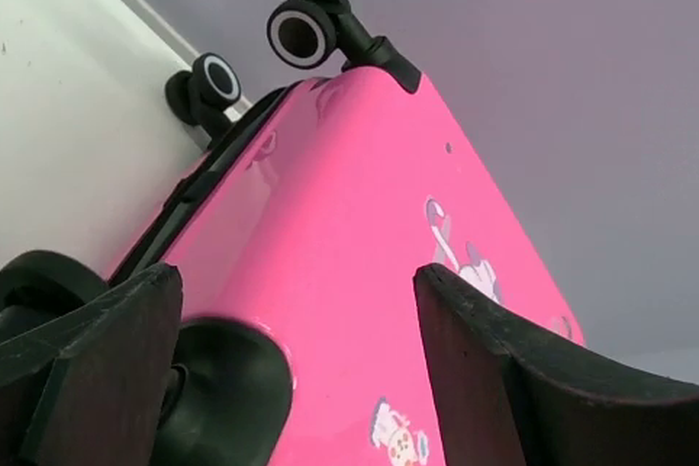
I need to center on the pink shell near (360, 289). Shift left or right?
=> Right.
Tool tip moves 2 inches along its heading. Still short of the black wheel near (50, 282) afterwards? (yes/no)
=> No.
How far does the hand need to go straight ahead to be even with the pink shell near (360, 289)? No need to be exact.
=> 2 inches.
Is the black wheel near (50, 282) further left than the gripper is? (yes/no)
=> Yes.
